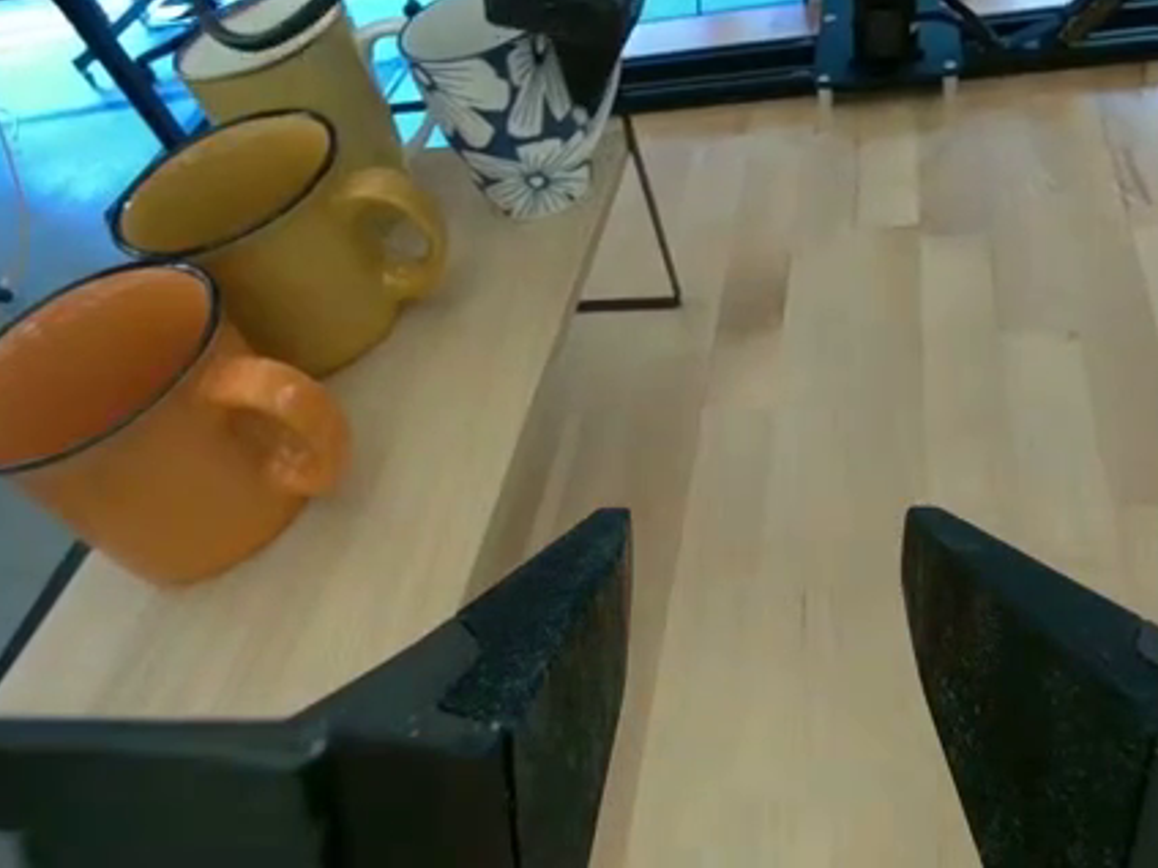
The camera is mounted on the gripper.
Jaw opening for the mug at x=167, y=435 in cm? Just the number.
9.2
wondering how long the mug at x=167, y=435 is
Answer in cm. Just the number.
14.0
